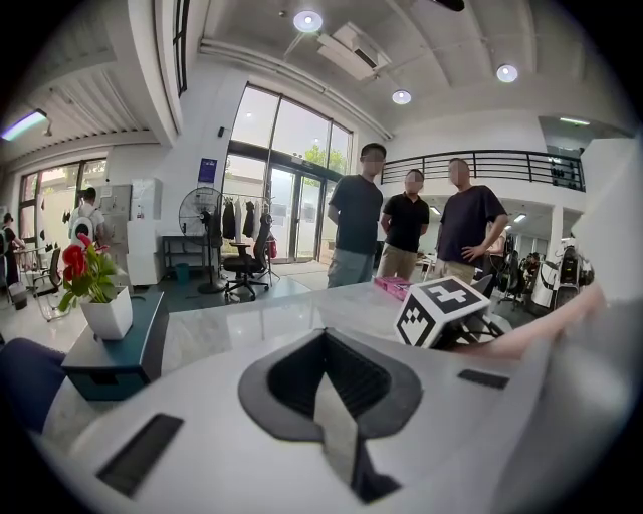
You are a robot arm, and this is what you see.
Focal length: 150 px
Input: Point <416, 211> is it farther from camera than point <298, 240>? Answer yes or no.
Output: no
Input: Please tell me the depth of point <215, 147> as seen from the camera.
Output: approximately 2.03 metres
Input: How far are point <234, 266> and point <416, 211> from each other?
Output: approximately 2.13 metres
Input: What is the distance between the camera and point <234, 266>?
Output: approximately 1.69 metres
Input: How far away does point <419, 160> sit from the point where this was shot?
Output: approximately 3.77 metres
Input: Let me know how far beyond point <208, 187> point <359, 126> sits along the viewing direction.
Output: approximately 1.86 metres
